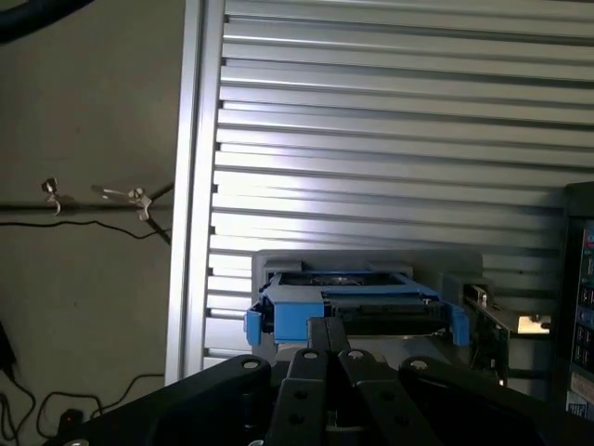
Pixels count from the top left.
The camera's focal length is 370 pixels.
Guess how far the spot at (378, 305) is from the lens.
196 millimetres
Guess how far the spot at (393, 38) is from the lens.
339 millimetres
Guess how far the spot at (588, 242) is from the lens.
318 millimetres
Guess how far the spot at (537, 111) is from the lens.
339 millimetres
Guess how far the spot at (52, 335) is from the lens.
1276 millimetres
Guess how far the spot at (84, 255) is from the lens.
1262 millimetres
